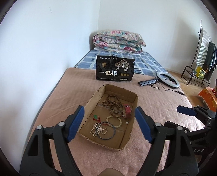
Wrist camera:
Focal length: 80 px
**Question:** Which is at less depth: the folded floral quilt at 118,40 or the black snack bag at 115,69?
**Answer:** the black snack bag

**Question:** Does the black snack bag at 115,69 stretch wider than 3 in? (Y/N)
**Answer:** Y

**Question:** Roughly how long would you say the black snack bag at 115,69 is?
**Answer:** 9.2 in

